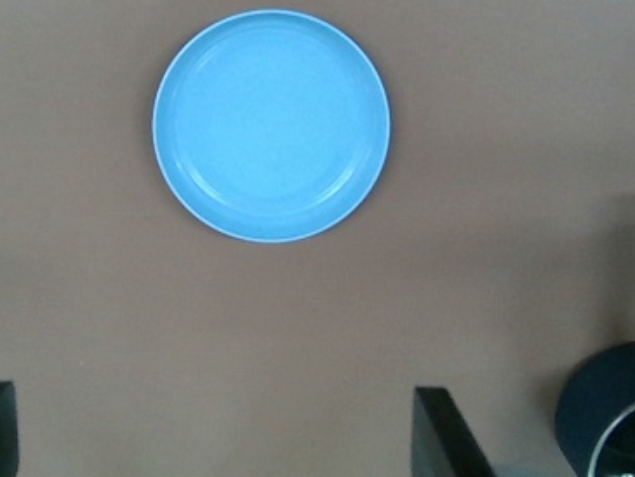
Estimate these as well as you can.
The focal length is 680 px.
Operator: For my lab report, what is the width of the blue plate at (270, 112)?
Robot: Approximately 7.8 inches
Operator: please estimate depth for the blue plate at (270, 112)
Robot: Approximately 22.8 inches
